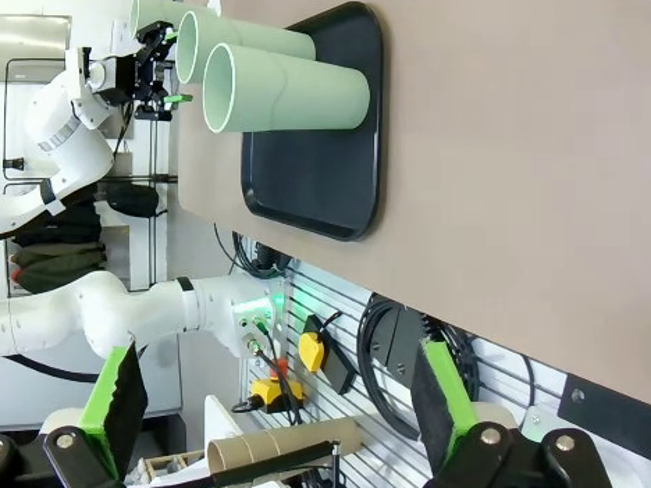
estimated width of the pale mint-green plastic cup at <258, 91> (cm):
7.3
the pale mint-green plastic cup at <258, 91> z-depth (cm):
44.8
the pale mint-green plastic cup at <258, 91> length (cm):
17.1
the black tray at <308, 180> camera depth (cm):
63.8
